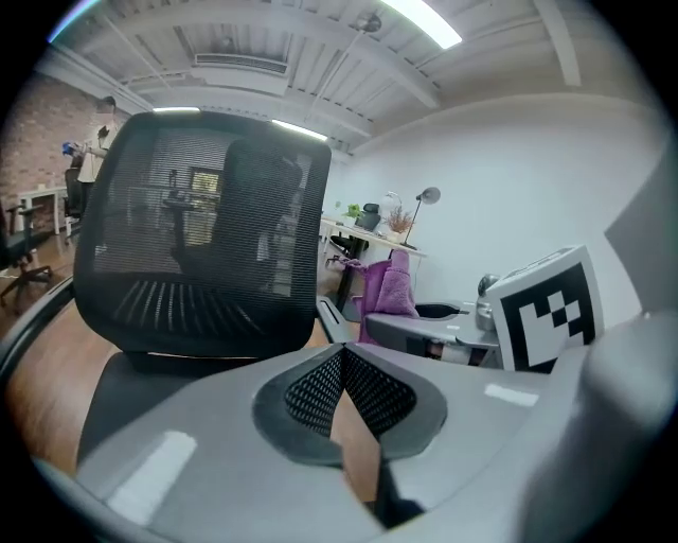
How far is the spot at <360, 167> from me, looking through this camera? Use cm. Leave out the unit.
330.6
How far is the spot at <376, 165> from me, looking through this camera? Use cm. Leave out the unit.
275.5
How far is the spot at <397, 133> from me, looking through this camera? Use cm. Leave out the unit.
222.1
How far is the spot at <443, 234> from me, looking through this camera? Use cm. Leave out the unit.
154.8
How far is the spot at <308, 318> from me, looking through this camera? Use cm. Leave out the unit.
28.6
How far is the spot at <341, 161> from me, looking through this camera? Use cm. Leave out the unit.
404.3
